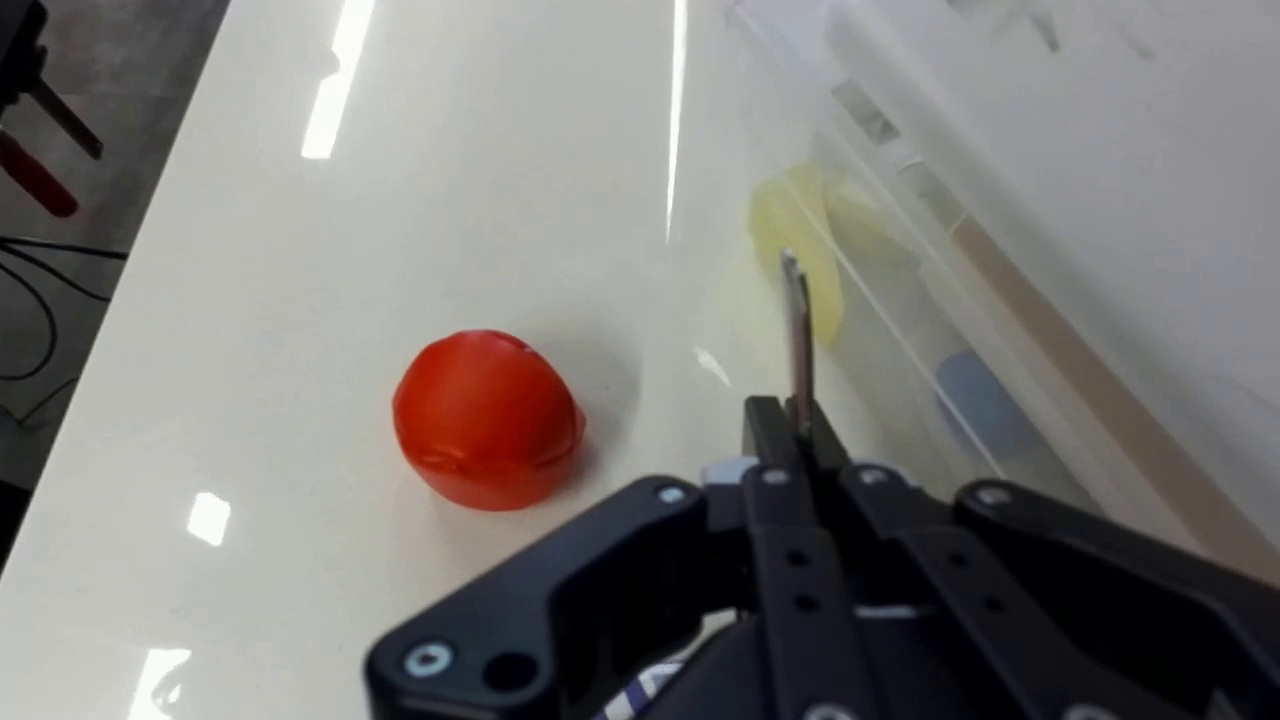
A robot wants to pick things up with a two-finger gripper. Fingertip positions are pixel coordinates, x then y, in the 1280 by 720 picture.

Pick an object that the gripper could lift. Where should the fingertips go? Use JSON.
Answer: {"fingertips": [[384, 485], [595, 384]]}

